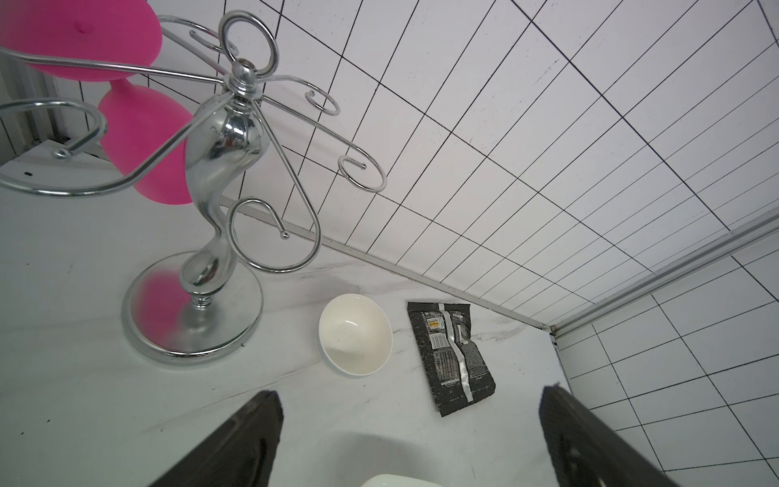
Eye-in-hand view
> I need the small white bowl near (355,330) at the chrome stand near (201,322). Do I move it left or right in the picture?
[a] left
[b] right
a
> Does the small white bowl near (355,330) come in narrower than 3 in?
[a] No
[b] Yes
a
